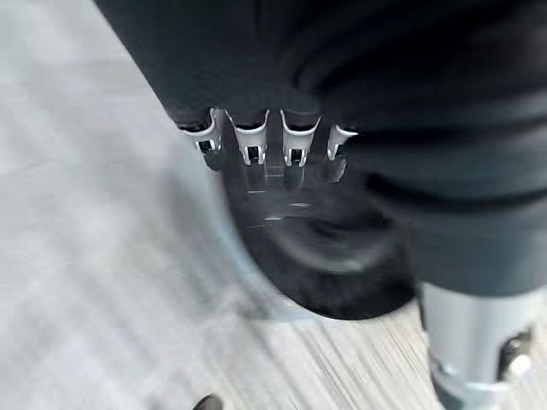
Prompt: I'm trying to figure out how much farther back the spot at 444,363 is than the spot at 308,137. Any idea in millimeters?
Response: 45 mm.

Prompt: depth check: the spot at 499,336 beyond the spot at 108,272?
Response: No.

Prompt: How far into the scene is the spot at 176,196, counting from the camera in millimeters?
Response: 695 mm.

